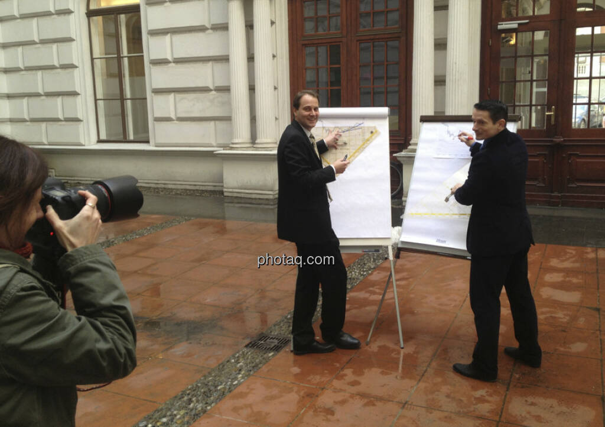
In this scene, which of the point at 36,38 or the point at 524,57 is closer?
the point at 524,57

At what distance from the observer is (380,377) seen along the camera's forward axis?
3783 millimetres

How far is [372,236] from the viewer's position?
14.3 feet

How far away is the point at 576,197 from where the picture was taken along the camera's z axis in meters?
8.98

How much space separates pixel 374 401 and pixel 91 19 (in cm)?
1172

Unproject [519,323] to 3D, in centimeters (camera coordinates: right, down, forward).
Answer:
(144, 73, 386)

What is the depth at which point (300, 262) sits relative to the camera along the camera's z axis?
4113 mm

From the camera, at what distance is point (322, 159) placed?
4340 millimetres

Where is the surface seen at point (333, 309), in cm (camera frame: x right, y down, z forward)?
(22, 69, 420)

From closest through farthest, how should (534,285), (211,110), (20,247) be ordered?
(20,247) < (534,285) < (211,110)

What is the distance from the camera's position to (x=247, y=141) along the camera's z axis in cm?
1070

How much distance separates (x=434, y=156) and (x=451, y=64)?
509cm

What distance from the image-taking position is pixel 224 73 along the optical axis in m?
11.1

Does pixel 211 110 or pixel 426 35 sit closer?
pixel 426 35

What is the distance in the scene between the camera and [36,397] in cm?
138

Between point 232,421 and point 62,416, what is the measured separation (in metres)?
1.99

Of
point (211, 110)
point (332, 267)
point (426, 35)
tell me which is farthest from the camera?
point (211, 110)

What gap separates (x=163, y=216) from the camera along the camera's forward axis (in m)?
9.40

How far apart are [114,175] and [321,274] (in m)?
8.87

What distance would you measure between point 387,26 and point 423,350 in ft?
23.9

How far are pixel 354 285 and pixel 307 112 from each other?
222cm

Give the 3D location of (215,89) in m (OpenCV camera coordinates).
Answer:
(-1.67, -2.40, 11.27)

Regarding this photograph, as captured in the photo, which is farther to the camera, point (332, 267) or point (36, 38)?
point (36, 38)
